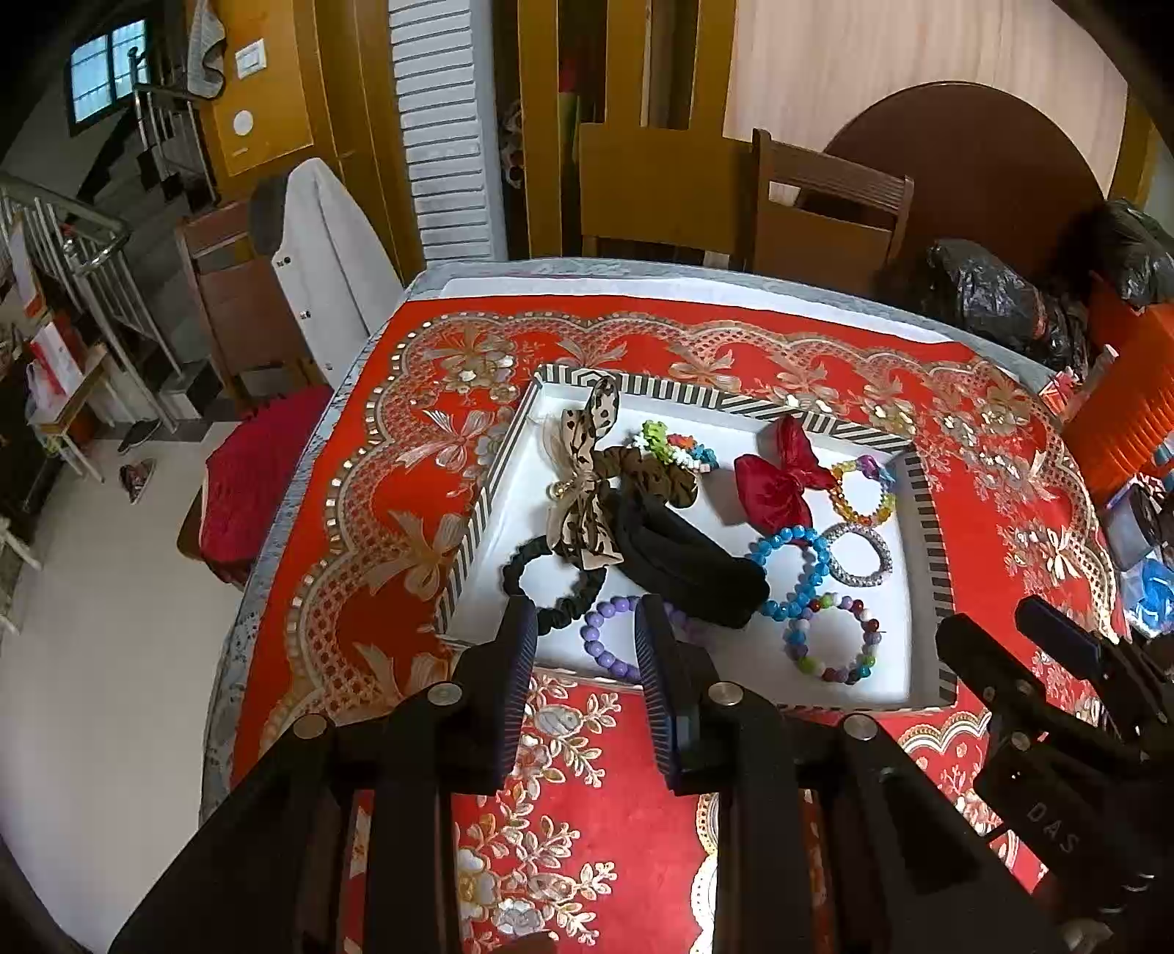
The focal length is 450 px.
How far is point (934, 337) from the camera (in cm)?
48.0
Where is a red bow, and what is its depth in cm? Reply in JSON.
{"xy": [768, 492], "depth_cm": 29.4}
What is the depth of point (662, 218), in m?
0.83
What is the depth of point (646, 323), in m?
0.45
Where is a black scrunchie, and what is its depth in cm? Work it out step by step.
Location: (670, 558)
Opposite edges: (610, 516), (754, 612)
Size in the image = √((754 − 610)² + (612 − 516)²) = 173 px
True size ≈ 10.2 cm
Depth = focal length × true size / size in the image = 450 × 10.2 / 173 = 26.5 cm
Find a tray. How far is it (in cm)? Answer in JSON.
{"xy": [910, 680], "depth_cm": 23.5}
